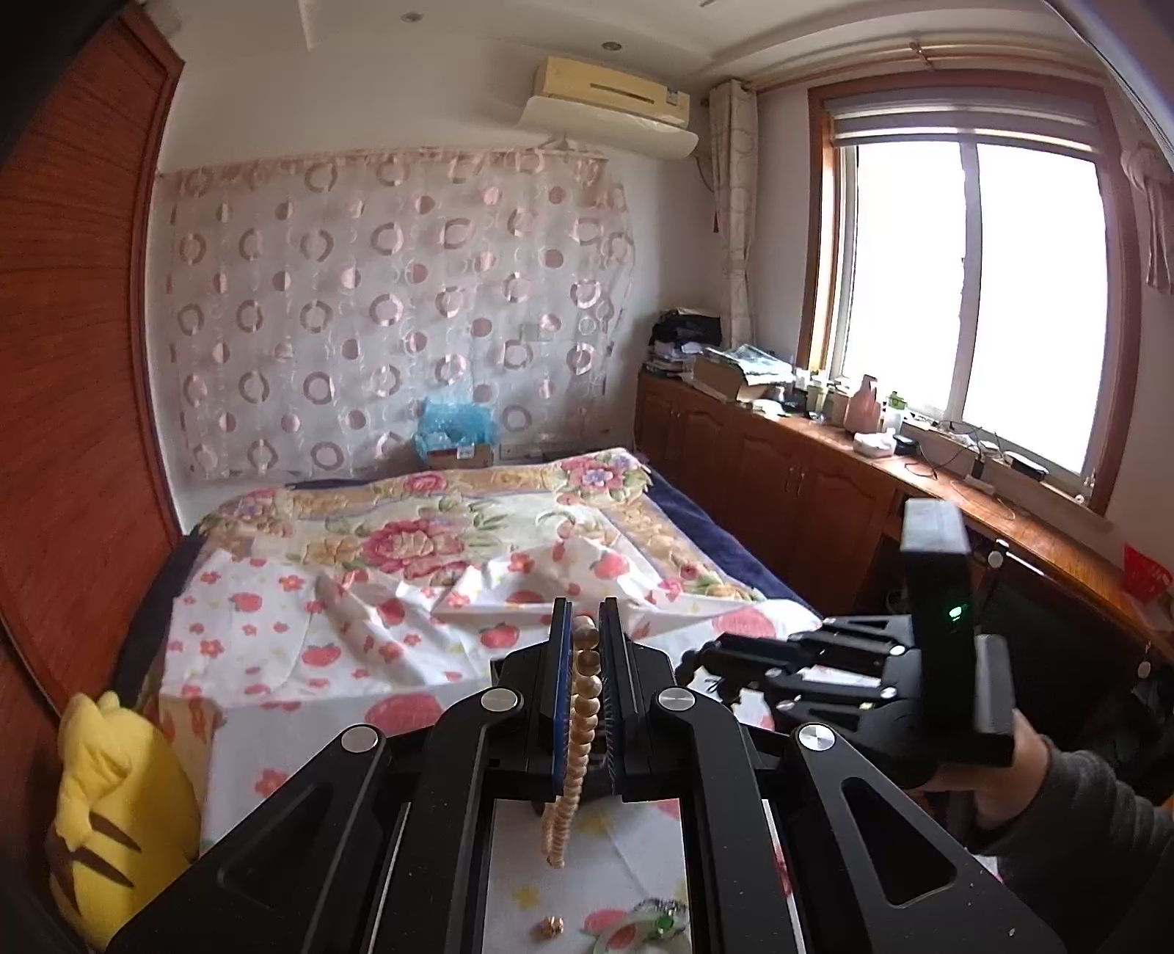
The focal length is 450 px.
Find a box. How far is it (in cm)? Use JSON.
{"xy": [454, 455], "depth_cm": 188.3}
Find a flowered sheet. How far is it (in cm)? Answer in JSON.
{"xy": [323, 610], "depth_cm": 82.1}
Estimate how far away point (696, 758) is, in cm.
6.0
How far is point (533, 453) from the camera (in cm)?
222.3
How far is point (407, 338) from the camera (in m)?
1.813
